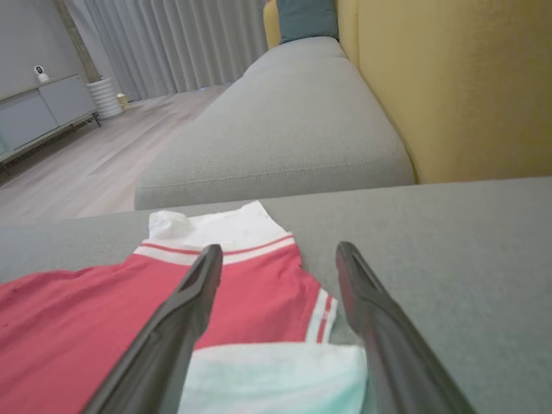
Input: What's the distance between the teal cushion at 306,18 and pixel 235,23? No need to be exact. Not visible? Then just say "unknown".
Output: Roughly 125 centimeters.
Input: Can the camera see the yellow backrest right now? (yes/no)
Output: Yes.
Input: From where this photo was taken, how far away is pixel 474,155? No need to be exact.
Output: Roughly 40 centimeters.
Input: Guess how far the wooden floor at 96,167 is from the lens. No need to be exact. Not visible? Then just say "unknown".
Output: Roughly 181 centimeters.
Input: For the log: distance between the grey upholstered sofa at 280,126 and pixel 227,178? No need to be exact. Not visible? Then just say "unknown".
Output: Roughly 17 centimeters.
